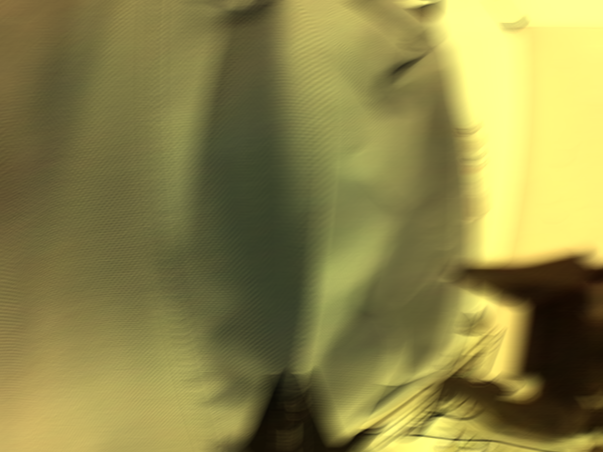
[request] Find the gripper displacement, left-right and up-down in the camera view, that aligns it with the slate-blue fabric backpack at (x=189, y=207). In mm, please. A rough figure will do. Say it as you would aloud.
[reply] Left by thirty-eight millimetres / up by forty-three millimetres
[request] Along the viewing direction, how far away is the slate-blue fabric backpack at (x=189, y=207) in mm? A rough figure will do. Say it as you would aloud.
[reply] One hundred eleven millimetres
